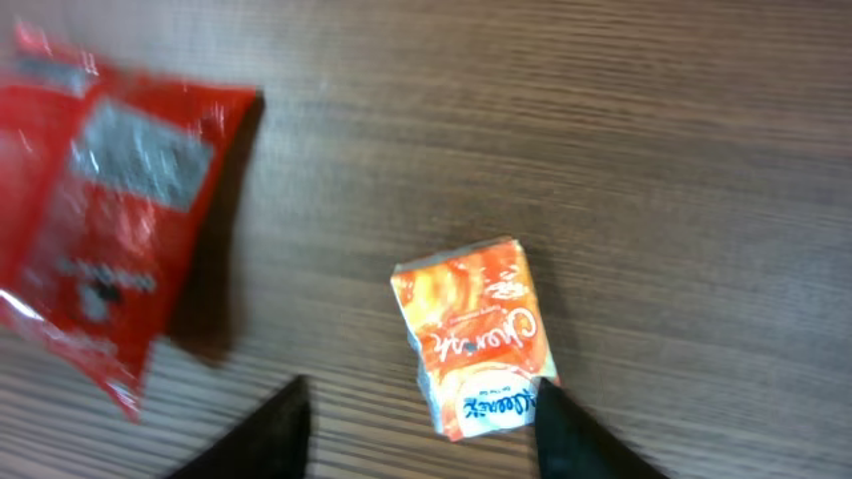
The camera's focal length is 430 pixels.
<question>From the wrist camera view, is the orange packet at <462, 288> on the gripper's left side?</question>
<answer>no</answer>
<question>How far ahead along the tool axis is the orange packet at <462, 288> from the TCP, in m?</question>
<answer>Something like 0.062 metres.</answer>
